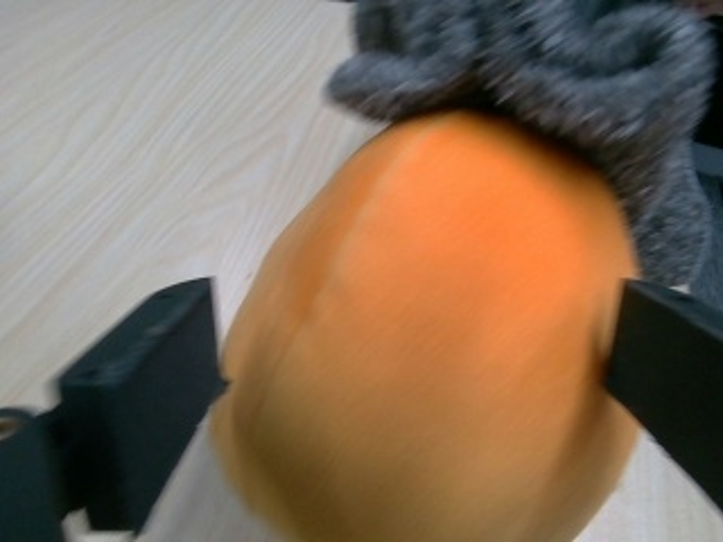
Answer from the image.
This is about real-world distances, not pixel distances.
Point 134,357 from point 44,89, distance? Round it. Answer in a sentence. distance from point 134,357 to point 44,89 is roughly 14 inches
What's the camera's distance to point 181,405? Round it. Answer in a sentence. Point 181,405 is at a depth of 3 inches.
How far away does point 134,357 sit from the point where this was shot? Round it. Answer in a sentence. The z-distance from the camera to point 134,357 is 3 inches.
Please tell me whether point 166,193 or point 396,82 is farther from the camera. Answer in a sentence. Between point 166,193 and point 396,82, the more distant from the lens is point 166,193.
